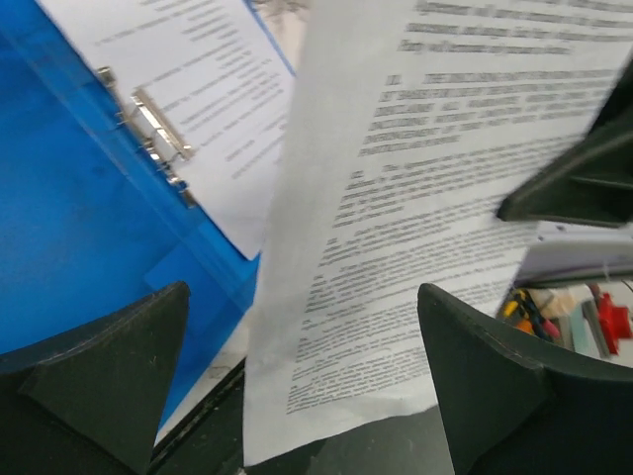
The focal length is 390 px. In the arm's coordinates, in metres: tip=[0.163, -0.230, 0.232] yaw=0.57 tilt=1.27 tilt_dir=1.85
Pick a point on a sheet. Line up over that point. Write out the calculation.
Sheet: pixel (429, 104)
Going straight down, the gripper lands at: (302, 291)
Gap right in the picture ≈ 0.010 m
Gap up in the picture ≈ 0.059 m
Picture right, in the arm's axes = (cos(yaw), sin(yaw)) = (cos(0.57), sin(0.57)) = (0.842, 0.540)
Picture up, in the arm's axes = (-sin(yaw), cos(yaw)) = (-0.540, 0.842)
Move = gap right · picture right + gap up · picture up = 0.010 · (0.842, 0.540) + 0.059 · (-0.540, 0.842) = (-0.023, 0.055) m
Target = tip + move = (0.163, -0.230) + (-0.023, 0.055) = (0.140, -0.175) m
Length of the move = √((-0.023)² + 0.055²) = 0.060 m
Lined up already (within 0.02 m)? 0.060 ≥ 0.02, so no
